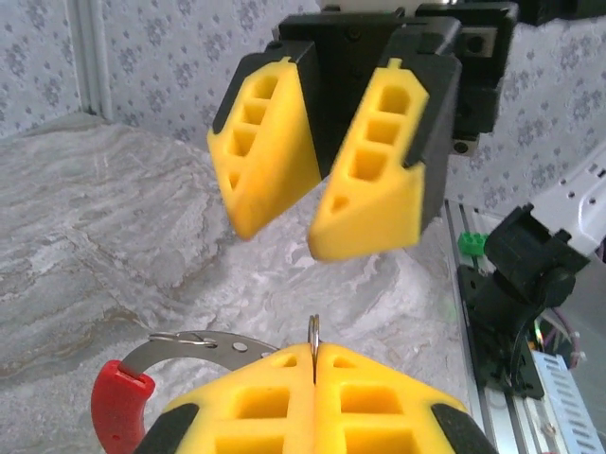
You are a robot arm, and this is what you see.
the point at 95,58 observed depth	71.6 centimeters
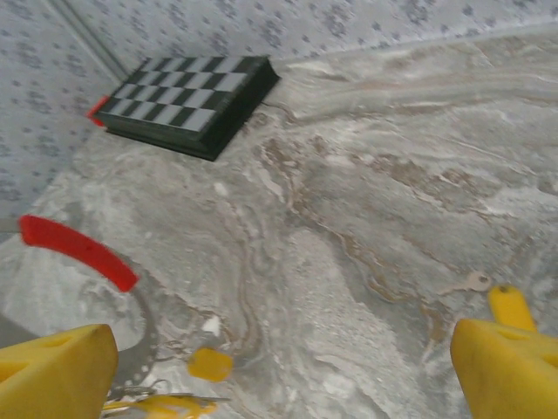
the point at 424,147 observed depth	34.7 centimeters
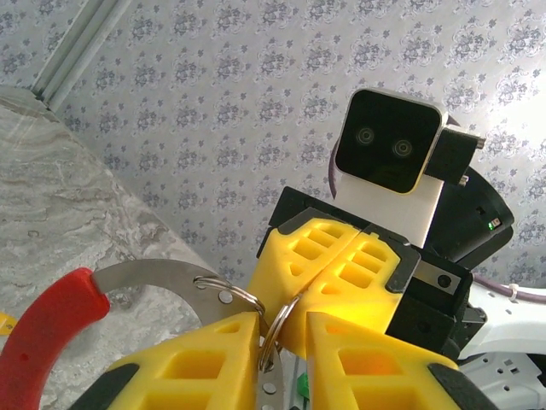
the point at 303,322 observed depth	9.3 centimeters
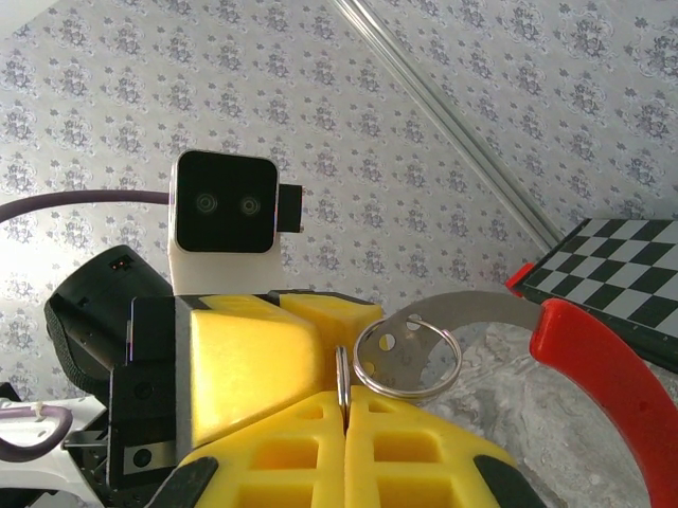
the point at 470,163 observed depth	82.0 centimeters
